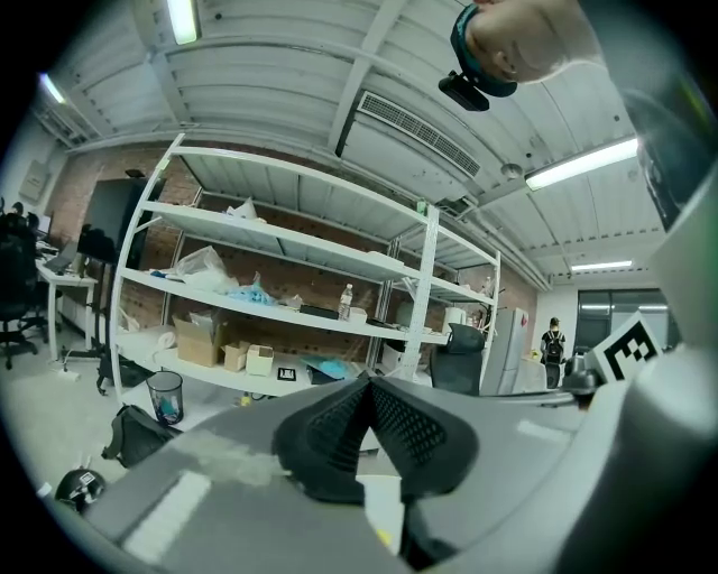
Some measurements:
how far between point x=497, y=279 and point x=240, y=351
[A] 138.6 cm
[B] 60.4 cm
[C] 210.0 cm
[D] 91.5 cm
[C]
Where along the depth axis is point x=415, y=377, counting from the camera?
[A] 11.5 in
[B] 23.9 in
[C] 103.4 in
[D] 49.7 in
[D]
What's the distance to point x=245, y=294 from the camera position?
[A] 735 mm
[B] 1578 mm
[A]
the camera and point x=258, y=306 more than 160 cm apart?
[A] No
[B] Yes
[A]
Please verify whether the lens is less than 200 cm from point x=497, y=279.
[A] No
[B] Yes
[B]
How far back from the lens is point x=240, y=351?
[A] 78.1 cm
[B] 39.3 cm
[A]
